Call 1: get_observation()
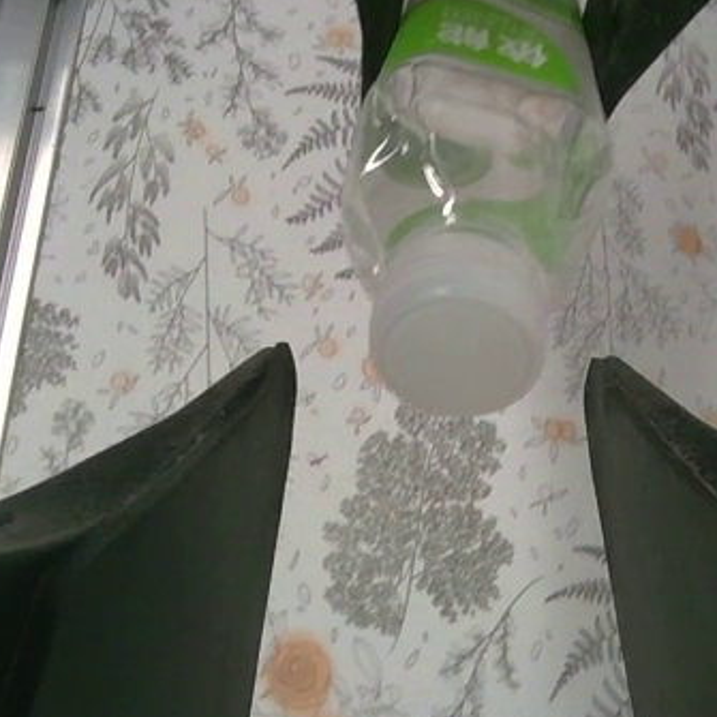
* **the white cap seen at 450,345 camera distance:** 5.8 in
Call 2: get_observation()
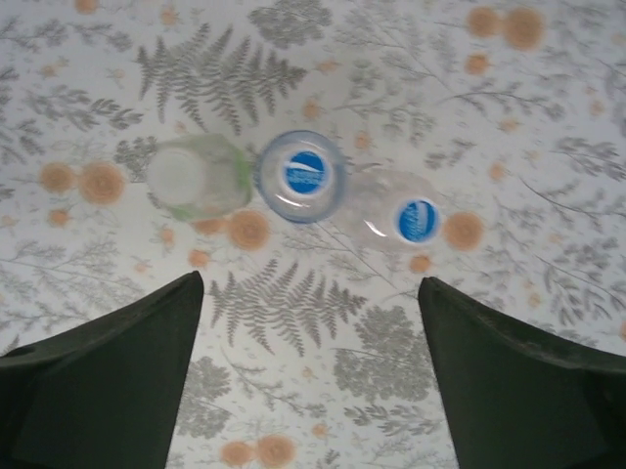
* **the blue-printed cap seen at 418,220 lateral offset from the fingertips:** right: 2.4 in
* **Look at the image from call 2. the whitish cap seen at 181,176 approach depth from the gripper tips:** 3.2 in
